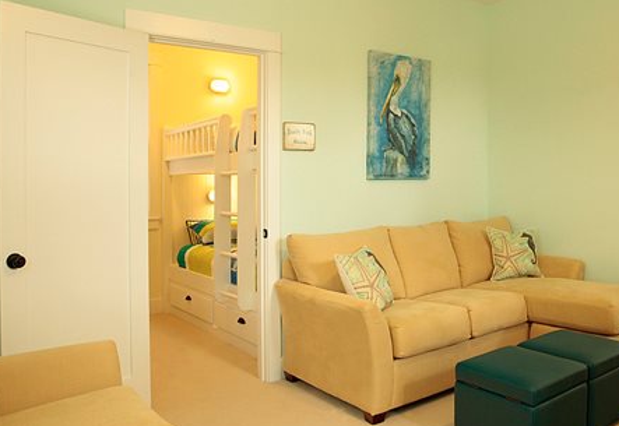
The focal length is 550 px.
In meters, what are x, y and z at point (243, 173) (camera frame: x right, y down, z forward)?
(-0.44, -0.28, 3.97)

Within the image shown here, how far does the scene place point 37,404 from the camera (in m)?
2.10

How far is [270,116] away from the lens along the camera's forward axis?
11.6 ft

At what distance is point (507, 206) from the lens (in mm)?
4584

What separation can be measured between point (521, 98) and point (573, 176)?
0.81 metres

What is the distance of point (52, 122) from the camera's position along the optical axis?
2.70 metres

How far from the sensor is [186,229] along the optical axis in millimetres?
5864

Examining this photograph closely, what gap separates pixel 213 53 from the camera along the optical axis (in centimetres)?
605

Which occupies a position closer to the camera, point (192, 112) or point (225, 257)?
point (225, 257)

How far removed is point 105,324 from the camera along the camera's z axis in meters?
2.89

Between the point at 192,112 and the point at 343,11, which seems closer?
the point at 343,11

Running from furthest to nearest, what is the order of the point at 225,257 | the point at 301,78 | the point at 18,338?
the point at 225,257 > the point at 301,78 > the point at 18,338

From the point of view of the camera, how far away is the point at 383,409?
284 centimetres

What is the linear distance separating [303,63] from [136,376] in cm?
212

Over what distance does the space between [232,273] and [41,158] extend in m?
2.22

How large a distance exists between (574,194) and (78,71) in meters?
3.44

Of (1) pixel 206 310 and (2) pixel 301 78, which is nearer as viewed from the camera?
(2) pixel 301 78

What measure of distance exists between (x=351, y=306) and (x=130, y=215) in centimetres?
122

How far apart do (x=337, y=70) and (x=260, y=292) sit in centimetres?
158

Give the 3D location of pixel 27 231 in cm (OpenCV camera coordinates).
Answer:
(-125, 8, 265)

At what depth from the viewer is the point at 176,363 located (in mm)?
3972

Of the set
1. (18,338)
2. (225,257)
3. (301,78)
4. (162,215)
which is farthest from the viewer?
(162,215)

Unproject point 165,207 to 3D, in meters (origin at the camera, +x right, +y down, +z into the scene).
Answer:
(-1.44, -0.06, 5.86)
